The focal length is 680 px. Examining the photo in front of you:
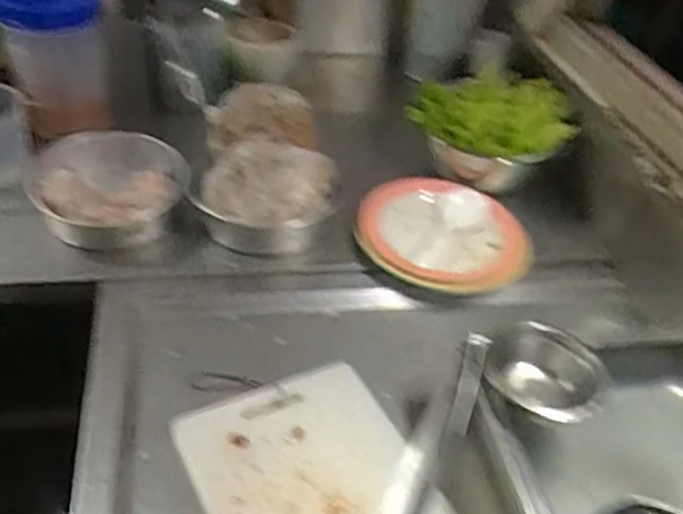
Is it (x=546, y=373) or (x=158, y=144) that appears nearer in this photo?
(x=546, y=373)

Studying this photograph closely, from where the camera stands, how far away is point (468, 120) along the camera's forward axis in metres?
1.155

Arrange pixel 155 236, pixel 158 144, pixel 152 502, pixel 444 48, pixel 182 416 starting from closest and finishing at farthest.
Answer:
pixel 152 502
pixel 182 416
pixel 155 236
pixel 158 144
pixel 444 48

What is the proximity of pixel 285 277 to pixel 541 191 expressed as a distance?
478mm

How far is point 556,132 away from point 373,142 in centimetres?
38.1

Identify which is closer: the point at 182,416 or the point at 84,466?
the point at 84,466

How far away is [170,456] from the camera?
2.406ft

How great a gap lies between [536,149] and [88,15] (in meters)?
0.823

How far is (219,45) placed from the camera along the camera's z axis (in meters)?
1.382

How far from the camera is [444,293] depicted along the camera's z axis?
3.274 ft

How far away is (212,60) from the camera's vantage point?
4.647 ft

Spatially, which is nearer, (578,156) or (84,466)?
(84,466)

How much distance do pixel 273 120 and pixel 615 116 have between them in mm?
561

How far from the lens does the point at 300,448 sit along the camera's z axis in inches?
29.45

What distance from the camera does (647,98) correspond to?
108.0cm

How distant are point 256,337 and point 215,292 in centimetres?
8.5

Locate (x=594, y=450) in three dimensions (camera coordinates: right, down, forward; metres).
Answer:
(0.319, 0.244, 0.852)

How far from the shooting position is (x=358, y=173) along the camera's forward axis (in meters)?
1.374

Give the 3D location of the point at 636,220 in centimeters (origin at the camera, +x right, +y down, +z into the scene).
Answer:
(46.1, -5.7, 105.5)

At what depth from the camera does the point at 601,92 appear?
1.120 m

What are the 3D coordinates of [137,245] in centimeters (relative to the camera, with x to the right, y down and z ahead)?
(-29.6, -1.6, 98.2)

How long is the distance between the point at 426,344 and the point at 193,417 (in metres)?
0.364

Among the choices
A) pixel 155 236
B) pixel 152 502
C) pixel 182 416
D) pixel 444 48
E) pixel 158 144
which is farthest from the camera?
pixel 444 48
